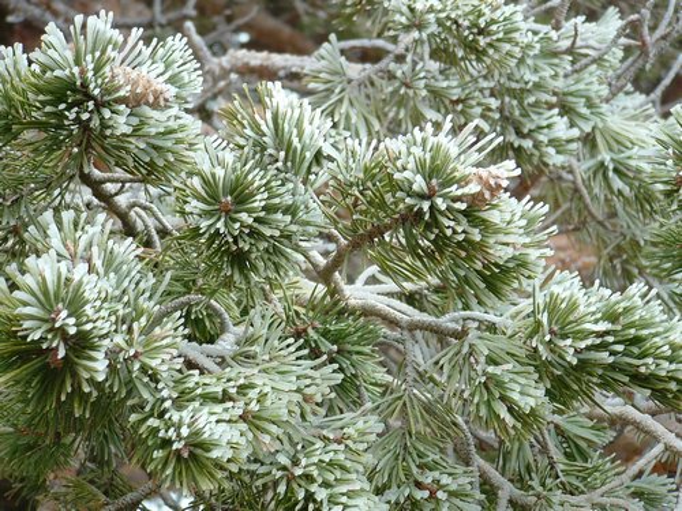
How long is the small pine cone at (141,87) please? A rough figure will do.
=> About 0.04 meters.
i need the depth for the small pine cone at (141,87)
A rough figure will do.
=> Approximately 0.93 meters.
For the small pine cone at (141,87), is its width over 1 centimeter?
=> Yes
